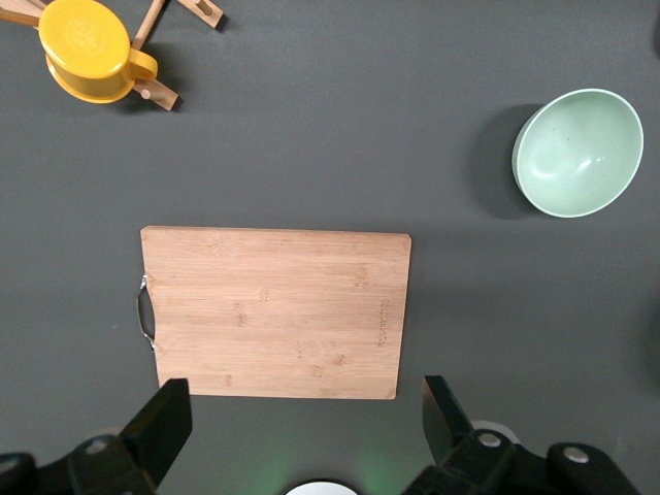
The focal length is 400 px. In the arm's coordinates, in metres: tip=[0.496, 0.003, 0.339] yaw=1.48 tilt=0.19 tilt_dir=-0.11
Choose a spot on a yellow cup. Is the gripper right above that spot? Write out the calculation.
Yellow cup: pixel (93, 61)
Going straight down, the gripper lands at: (325, 225)
Error right in the picture ≈ -0.195 m
Error up in the picture ≈ 0.174 m
Picture right, in the arm's axes = (cos(yaw), sin(yaw)) = (cos(1.48), sin(1.48)) = (0.091, 0.996)
Picture up, in the arm's axes = (-sin(yaw), cos(yaw)) = (-0.996, 0.091)
Move = error right × picture right + error up × picture up = -0.195 × (0.091, 0.996) + 0.174 × (-0.996, 0.091) = (-0.191, -0.178) m
New position = tip + move = (0.496, 0.003) + (-0.191, -0.178) = (0.305, -0.175) m
Length of the move = √((-0.191)² + (-0.178)²) = 0.261 m
Lined up (within 0.02 m)? 0.261 ≥ 0.02, so no
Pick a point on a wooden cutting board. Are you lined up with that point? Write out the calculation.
Wooden cutting board: pixel (266, 314)
Going straight down, the gripper lands at: (325, 225)
Error right in the picture ≈ -0.079 m
Error up in the picture ≈ -0.113 m
Picture right, in the arm's axes = (cos(yaw), sin(yaw)) = (cos(1.48), sin(1.48)) = (0.091, 0.996)
Picture up, in the arm's axes = (-sin(yaw), cos(yaw)) = (-0.996, 0.091)
Move = error right × picture right + error up × picture up = -0.079 × (0.091, 0.996) + (-0.113) × (-0.996, 0.091) = (0.105, -0.089) m
New position = tip + move = (0.496, 0.003) + (0.105, -0.089) = (0.601, -0.086) m
Length of the move = √(0.105² + (-0.089)²) = 0.138 m
Lined up (within 0.02 m)? 0.138 ≥ 0.02, so no
